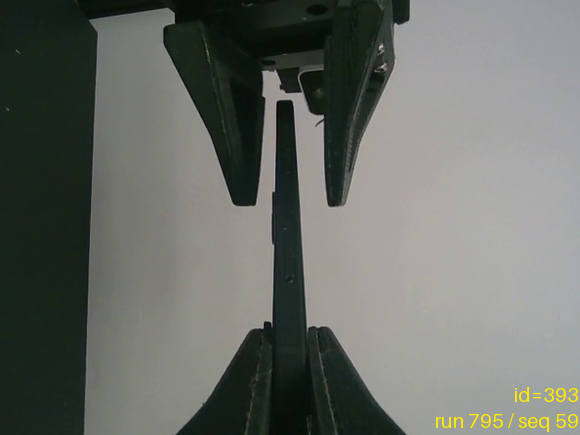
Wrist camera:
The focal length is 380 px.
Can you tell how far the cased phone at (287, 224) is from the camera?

~114 millimetres

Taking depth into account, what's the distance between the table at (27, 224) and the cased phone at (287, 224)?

~452 millimetres

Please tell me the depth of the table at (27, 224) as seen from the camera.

~441 millimetres

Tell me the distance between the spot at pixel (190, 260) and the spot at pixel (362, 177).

~283 millimetres

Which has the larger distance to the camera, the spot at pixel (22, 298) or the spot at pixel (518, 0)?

the spot at pixel (518, 0)

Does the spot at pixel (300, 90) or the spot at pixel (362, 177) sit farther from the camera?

the spot at pixel (362, 177)

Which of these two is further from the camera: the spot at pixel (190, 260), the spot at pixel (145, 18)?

the spot at pixel (145, 18)

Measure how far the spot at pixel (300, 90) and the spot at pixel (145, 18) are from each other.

~602 millimetres

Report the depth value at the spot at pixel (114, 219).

~587 millimetres

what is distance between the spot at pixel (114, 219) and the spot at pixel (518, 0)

~743 millimetres

